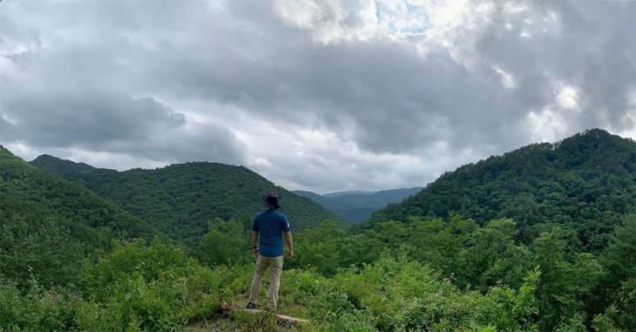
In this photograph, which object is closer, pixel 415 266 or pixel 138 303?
pixel 138 303

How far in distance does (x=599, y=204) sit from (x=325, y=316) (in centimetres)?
6953

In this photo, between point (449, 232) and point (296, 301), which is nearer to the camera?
point (296, 301)

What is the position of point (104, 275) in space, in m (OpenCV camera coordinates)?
(-6.04, 3.10, 11.50)

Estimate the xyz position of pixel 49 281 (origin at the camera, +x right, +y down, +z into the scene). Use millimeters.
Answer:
(-18346, 7850, 27812)

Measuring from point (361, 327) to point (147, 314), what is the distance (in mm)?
3149

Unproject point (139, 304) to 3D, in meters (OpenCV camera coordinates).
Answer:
(-2.60, 2.02, 5.95)

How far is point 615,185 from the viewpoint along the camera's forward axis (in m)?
71.6

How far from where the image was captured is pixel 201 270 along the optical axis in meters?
9.22

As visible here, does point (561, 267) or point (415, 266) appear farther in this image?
point (561, 267)

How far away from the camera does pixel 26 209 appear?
65.3m

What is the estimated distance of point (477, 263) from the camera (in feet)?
65.3

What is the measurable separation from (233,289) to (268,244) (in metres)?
1.80

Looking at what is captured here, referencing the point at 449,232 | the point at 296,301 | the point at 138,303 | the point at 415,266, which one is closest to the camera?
the point at 138,303

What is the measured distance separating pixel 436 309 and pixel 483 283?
13519 mm

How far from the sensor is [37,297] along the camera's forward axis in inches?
274

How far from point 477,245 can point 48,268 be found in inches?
1171

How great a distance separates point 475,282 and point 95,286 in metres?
15.9

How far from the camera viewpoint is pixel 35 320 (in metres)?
6.08

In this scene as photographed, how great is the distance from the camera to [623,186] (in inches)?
2879

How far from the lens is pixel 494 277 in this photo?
1830cm

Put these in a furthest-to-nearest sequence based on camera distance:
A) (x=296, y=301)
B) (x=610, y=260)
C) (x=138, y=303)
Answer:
1. (x=610, y=260)
2. (x=296, y=301)
3. (x=138, y=303)

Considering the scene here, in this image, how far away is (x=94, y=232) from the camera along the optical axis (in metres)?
73.4
